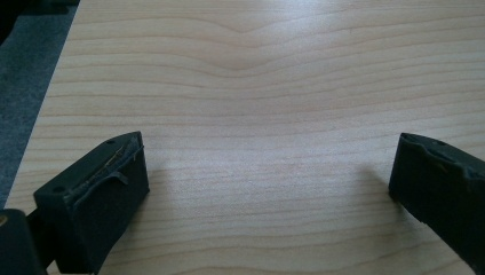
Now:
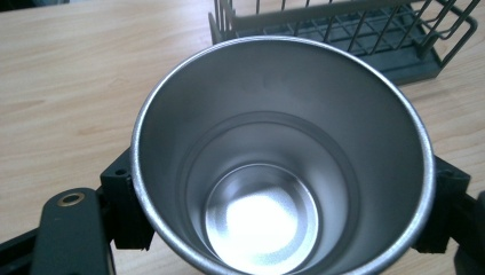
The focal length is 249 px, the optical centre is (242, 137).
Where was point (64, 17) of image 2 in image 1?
out of view
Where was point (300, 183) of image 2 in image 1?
out of view
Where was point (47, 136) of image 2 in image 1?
out of view
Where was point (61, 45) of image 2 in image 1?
out of view
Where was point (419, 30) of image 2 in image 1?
out of view
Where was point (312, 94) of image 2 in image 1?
out of view
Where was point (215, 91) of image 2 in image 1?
out of view
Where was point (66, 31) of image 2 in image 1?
out of view
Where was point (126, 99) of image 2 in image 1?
out of view
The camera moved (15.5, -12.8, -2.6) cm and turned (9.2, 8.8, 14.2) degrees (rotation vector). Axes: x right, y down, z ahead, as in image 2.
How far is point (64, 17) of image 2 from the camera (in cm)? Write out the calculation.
Match in image 1: out of view, so can't triangulate
Estimated depth ~ 33.6 cm
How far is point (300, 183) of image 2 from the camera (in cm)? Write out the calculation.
Match in image 1: out of view, so can't triangulate
Estimated depth ~ 11.8 cm
